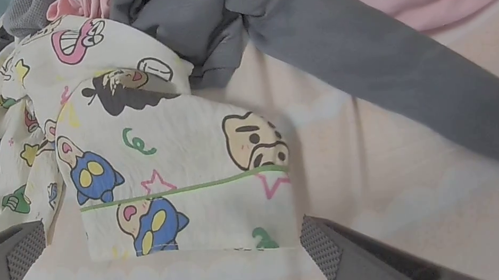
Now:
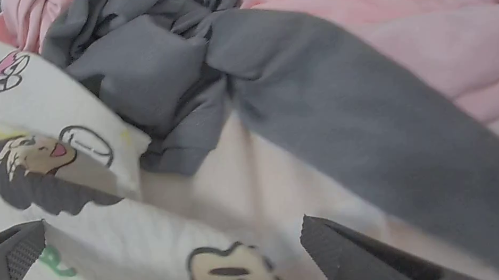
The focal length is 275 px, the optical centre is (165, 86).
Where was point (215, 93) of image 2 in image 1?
[235, 28]
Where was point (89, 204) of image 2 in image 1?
[162, 99]
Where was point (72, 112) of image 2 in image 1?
[143, 50]
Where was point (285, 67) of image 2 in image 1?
[276, 4]
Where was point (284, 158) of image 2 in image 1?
[285, 67]
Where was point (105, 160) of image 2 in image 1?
[167, 76]
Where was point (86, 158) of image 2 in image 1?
[155, 77]
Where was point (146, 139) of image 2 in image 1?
[191, 66]
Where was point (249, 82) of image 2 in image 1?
[257, 18]
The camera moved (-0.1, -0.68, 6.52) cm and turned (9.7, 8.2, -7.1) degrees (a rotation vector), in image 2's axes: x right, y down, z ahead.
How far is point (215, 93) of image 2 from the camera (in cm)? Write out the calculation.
Same point in image 1: (235, 28)
Lens distortion: small
Corrected for the turn = (235, 28) rotated by (-9.7, -8.2, 7.1) degrees = (197, 82)
Shift in x = 197 - 215 = -18 px
Pixels from centre = 197 - 165 = 32 px
Depth = (focal length * move right - pixels from centre * move ahead) / shift = (275 * (-0.1) - 32 * 6.52) / (-18) = (-27.5 - 208.64) / (-18) = -236.14 / (-18) = 13.1 cm
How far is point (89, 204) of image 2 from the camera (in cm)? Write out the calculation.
Same point in image 1: (162, 99)
Lens distortion: too large to triangulate
Depth by eye ≈ 8.2 cm
